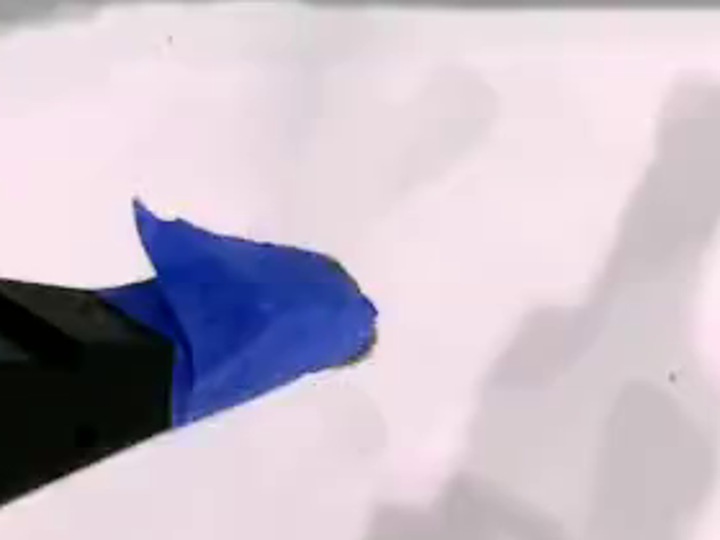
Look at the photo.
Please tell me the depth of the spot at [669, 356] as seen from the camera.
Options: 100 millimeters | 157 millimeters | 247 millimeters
157 millimeters
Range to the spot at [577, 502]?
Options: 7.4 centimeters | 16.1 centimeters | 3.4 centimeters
16.1 centimeters
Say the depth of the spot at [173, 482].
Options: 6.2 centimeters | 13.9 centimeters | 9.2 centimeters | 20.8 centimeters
20.8 centimeters
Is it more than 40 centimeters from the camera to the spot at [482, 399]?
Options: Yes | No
No
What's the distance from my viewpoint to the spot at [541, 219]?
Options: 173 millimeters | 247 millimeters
173 millimeters
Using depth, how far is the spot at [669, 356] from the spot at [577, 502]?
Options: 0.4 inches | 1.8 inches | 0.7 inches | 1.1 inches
1.1 inches
